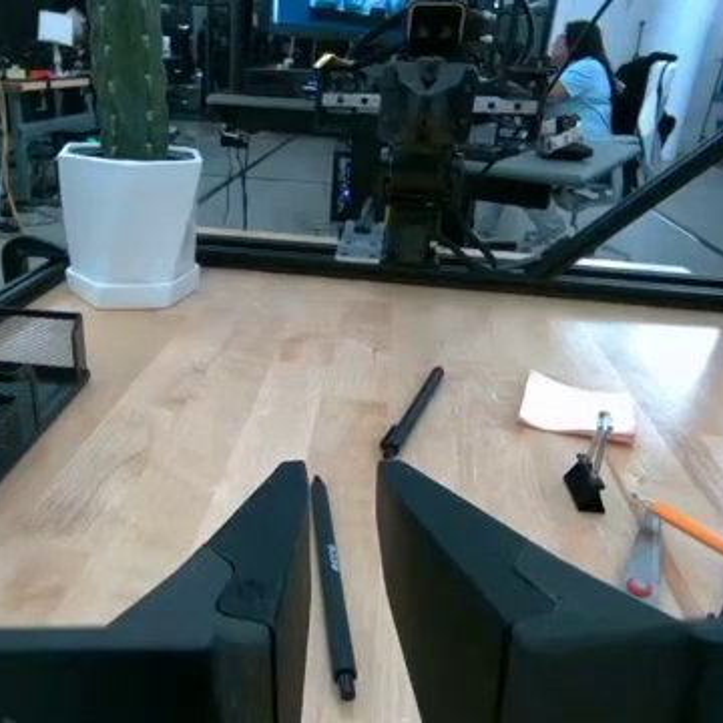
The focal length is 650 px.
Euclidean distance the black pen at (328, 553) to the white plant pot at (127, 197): 381 mm
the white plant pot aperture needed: 119 mm
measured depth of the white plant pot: 571 mm
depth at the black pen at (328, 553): 321 mm
